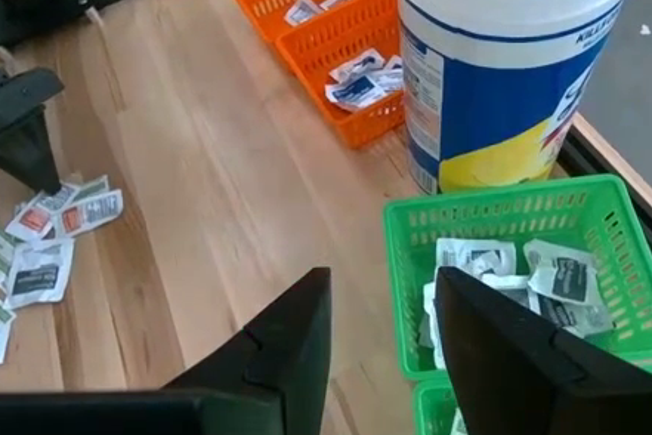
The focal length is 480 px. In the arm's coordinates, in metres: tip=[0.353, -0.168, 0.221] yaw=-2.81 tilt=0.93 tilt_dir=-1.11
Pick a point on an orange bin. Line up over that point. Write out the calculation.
Orange bin: at (360, 25)
Where the gripper would land: (418, 406)
Gap right in the image ≈ -0.029 m
Gap up in the image ≈ 0.321 m
Image right, in the arm's axes = (cos(yaw), sin(yaw)) = (cos(-2.81), sin(-2.81)) = (-0.946, -0.326)
Image up, in the arm's axes = (-sin(yaw), cos(yaw)) = (0.326, -0.946)
Move = gap right × image right + gap up × image up = -0.029 × (-0.946, -0.326) + 0.321 × (0.326, -0.946) = (0.132, -0.294) m
Target = tip + move = (0.353, -0.168) + (0.132, -0.294) = (0.485, -0.462) m
Length of the move = √(0.132² + (-0.294)²) = 0.322 m
Lined up to begin with (within 0.02 m)? 0.322 ≥ 0.02, so no
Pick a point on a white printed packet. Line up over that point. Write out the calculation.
White printed packet: at (37, 278)
Where the gripper would land: (418, 406)
Gap right in the image ≈ -0.299 m
Gap up in the image ≈ 0.105 m
Image right, in the arm's axes = (cos(yaw), sin(yaw)) = (cos(-2.81), sin(-2.81)) = (-0.946, -0.326)
Image up, in the arm's axes = (-sin(yaw), cos(yaw)) = (0.326, -0.946)
Move = gap right × image right + gap up × image up = -0.299 × (-0.946, -0.326) + 0.105 × (0.326, -0.946) = (0.317, -0.002) m
Target = tip + move = (0.353, -0.168) + (0.317, -0.002) = (0.670, -0.170) m
Length of the move = √(0.317² + (-0.002)²) = 0.317 m
Lined up to begin with (within 0.02 m)? 0.317 ≥ 0.02, so no
